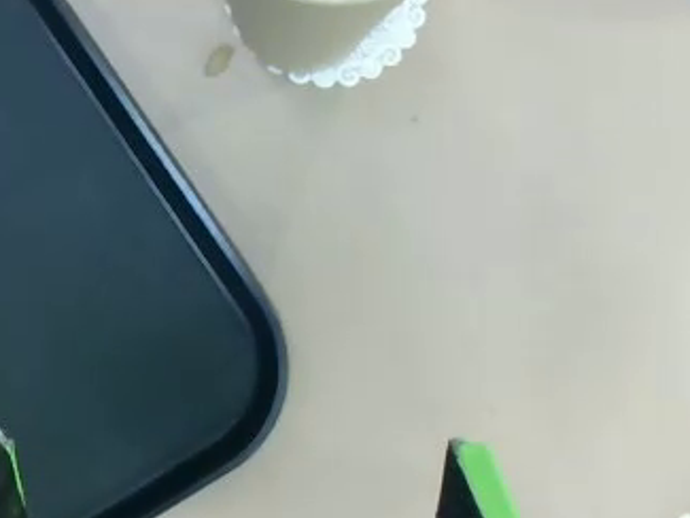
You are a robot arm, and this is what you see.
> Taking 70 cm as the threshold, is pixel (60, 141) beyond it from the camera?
No
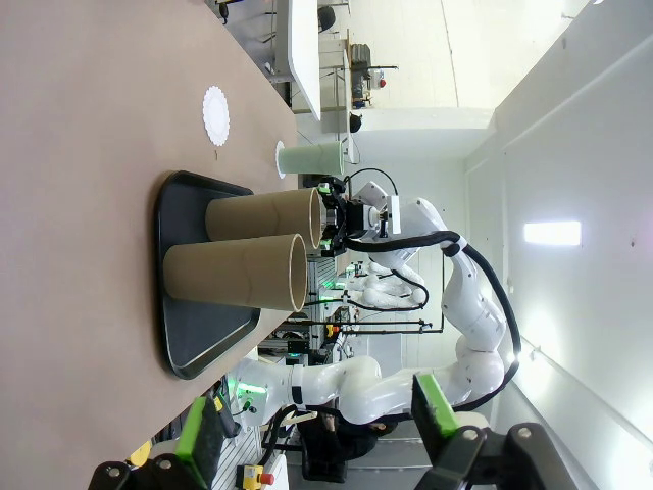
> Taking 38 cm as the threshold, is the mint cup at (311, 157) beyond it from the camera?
Yes
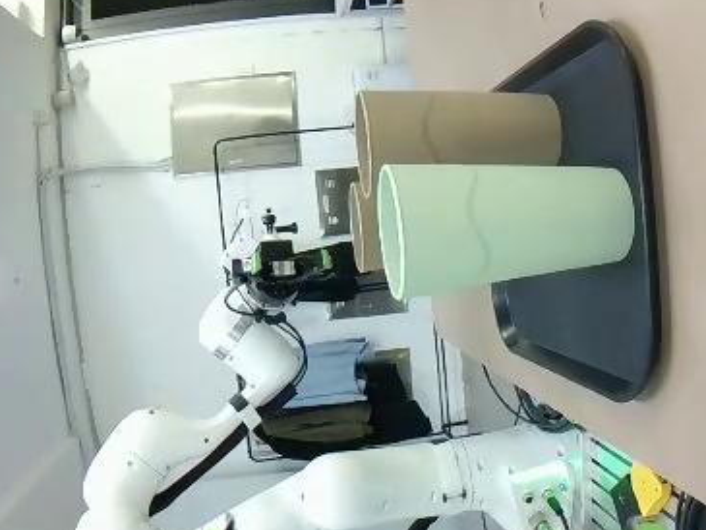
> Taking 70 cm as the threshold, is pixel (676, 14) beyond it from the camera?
No
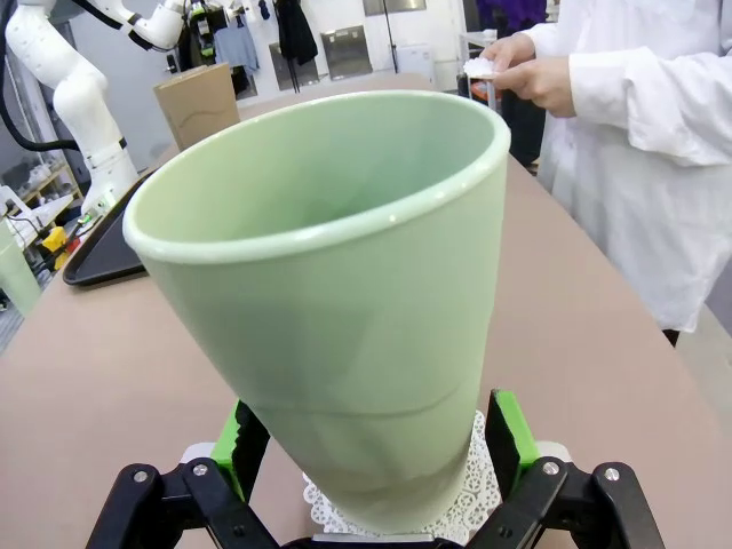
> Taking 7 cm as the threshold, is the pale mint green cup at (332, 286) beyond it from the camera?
No
